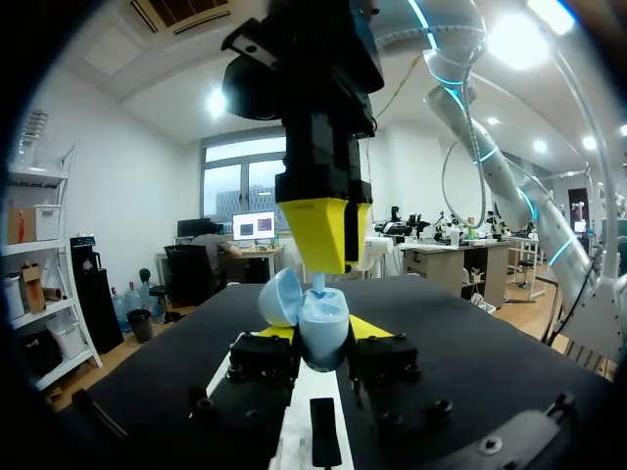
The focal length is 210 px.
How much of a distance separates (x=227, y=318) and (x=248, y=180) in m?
2.88

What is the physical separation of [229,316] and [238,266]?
181.8 cm

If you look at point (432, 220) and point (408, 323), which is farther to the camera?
point (432, 220)

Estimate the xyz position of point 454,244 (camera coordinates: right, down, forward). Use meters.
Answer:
(1.103, 0.040, 1.481)

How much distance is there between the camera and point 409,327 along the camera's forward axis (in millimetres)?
327

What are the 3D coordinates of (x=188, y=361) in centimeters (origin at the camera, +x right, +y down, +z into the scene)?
(-20.1, 18.4, 22.0)

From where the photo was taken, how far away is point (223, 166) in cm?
290.2

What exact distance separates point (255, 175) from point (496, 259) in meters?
3.21

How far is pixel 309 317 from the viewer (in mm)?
97

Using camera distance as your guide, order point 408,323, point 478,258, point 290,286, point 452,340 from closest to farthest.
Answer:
point 290,286 → point 452,340 → point 408,323 → point 478,258

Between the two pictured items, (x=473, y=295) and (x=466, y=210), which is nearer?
(x=473, y=295)

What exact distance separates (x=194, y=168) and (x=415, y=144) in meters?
3.52

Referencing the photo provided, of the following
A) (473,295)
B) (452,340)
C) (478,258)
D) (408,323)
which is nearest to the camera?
(452,340)

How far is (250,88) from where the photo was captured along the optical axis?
0.321 feet

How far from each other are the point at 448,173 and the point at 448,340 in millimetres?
3147

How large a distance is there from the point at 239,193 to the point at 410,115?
110.45 inches

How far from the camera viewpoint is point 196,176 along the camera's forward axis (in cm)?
283.4

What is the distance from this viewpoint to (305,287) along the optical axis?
618mm

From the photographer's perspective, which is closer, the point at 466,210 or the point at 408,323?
the point at 408,323

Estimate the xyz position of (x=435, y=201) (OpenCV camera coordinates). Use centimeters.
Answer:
(163.2, -55.5, 263.5)

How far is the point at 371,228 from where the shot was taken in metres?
1.30

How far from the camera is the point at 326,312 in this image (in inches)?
3.92

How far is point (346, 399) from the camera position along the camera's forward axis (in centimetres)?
17.1
